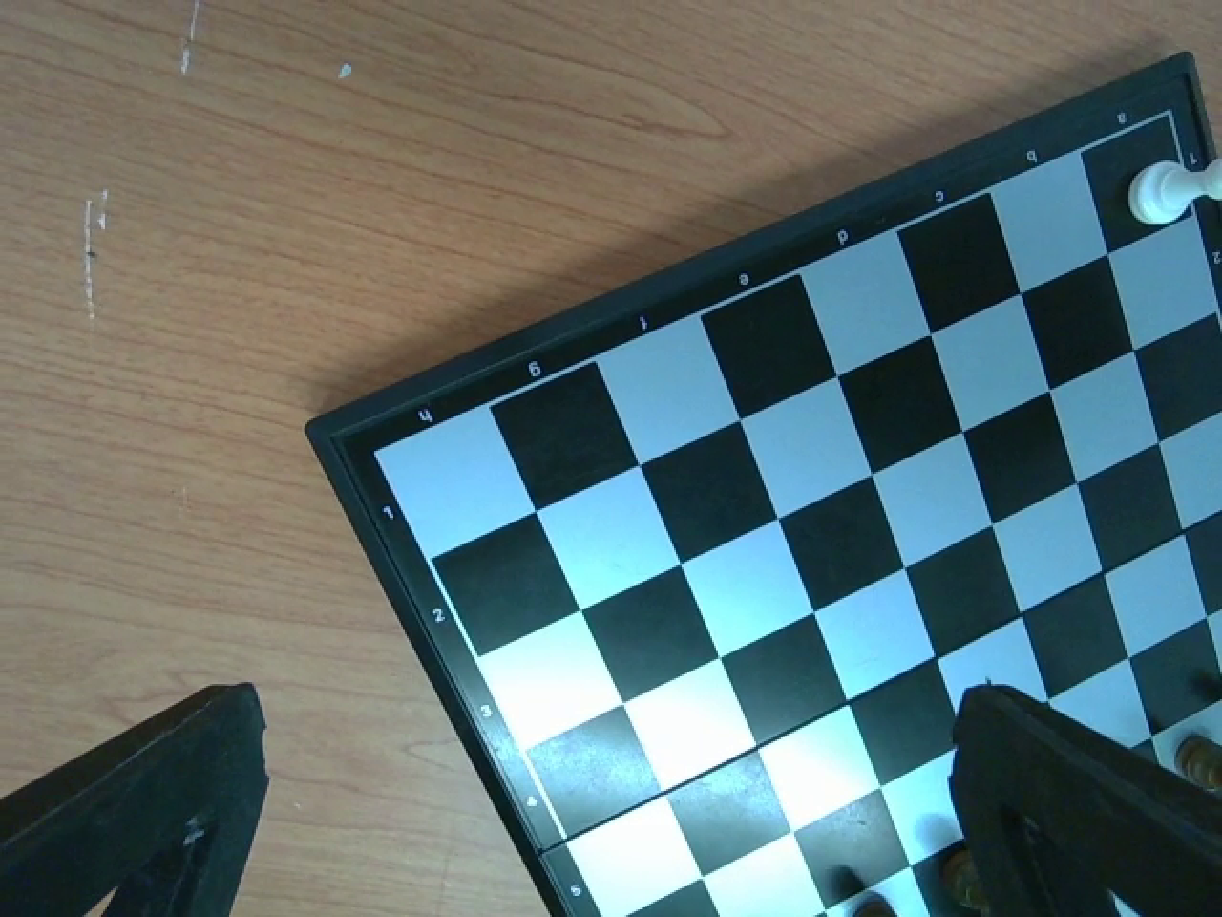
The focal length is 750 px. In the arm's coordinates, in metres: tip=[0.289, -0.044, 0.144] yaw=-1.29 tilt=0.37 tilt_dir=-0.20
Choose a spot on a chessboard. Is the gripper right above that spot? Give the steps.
Chessboard: pixel (707, 539)
Where the gripper would land: (537, 541)
Gap right in the image ≈ 0.048 m
Gap up in the image ≈ -0.001 m
Image right, in the arm's axes = (cos(yaw), sin(yaw)) = (cos(-1.29), sin(-1.29)) = (0.277, -0.961)
Image up, in the arm's axes = (-sin(yaw), cos(yaw)) = (0.961, 0.277)
Move = gap right × image right + gap up × image up = 0.048 × (0.277, -0.961) + (-0.001) × (0.961, 0.277) = (0.012, -0.046) m
Target = tip + move = (0.289, -0.044) + (0.012, -0.046) = (0.301, -0.090) m
Distance to move = √(0.012² + (-0.046)²) = 0.048 m
Lined up (within 0.02 m)? 0.048 ≥ 0.02, so no
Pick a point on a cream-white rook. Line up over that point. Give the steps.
Cream-white rook: pixel (1165, 190)
Where the gripper would land: (537, 541)
Gap right in the image ≈ 0.183 m
Gap up in the image ≈ 0.099 m
Image right, in the arm's axes = (cos(yaw), sin(yaw)) = (cos(-1.29), sin(-1.29)) = (0.277, -0.961)
Image up, in the arm's axes = (-sin(yaw), cos(yaw)) = (0.961, 0.277)
Move = gap right × image right + gap up × image up = 0.183 × (0.277, -0.961) + 0.099 × (0.961, 0.277) = (0.146, -0.148) m
Target = tip + move = (0.289, -0.044) + (0.146, -0.148) = (0.435, -0.192) m
Distance to move = √(0.146² + (-0.148)²) = 0.208 m
Lined up already (within 0.02 m)? 0.208 ≥ 0.02, so no
